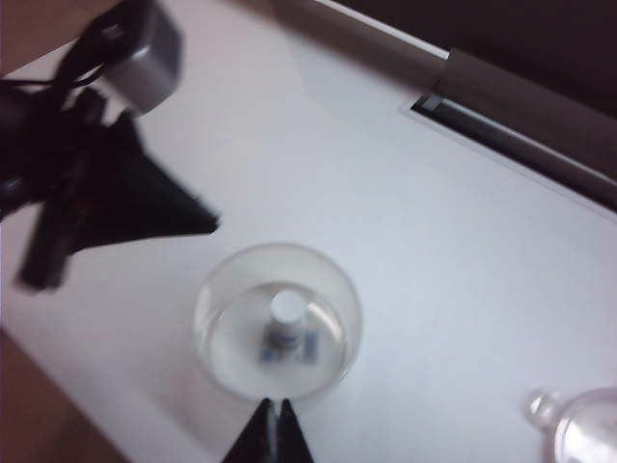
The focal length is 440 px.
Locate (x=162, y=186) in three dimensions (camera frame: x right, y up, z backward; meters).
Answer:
(-0.088, 0.025, -0.255)

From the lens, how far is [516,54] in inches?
23.78

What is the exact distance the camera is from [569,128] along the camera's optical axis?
602 mm

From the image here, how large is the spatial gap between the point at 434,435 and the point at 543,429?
102 millimetres

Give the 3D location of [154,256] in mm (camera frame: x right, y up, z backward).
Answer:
(-182, -30, -502)

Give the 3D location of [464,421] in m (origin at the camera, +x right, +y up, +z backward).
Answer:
(0.140, -0.178, -0.410)

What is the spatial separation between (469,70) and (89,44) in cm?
57.8

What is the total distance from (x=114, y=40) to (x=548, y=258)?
19.53 inches

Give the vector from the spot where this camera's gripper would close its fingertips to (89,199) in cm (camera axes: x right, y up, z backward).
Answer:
(-10.2, 5.2, -12.1)

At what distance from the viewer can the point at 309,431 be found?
0.403m

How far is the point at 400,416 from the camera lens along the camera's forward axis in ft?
1.351

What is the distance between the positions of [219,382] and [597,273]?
1.413 feet

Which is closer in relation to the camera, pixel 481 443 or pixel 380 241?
pixel 481 443

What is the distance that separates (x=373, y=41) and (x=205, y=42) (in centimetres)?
28.1

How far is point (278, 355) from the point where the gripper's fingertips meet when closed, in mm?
357

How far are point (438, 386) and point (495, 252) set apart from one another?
0.178 meters

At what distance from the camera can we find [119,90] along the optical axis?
184 mm

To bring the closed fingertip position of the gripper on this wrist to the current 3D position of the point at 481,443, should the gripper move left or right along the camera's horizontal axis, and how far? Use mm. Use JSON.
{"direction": "right", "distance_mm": 161}

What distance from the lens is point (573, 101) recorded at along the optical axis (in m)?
0.578

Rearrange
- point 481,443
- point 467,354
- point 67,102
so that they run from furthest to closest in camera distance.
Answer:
point 467,354 > point 481,443 > point 67,102

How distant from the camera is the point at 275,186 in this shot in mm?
565

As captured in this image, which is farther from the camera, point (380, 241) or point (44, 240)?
point (380, 241)

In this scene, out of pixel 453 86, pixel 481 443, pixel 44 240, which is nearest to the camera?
pixel 44 240

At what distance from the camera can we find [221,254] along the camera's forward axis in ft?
1.660

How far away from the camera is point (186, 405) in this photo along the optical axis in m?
0.413

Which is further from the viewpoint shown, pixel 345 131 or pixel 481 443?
pixel 345 131

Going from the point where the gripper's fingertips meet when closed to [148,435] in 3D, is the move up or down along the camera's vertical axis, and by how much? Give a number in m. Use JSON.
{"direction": "down", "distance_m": 0.148}
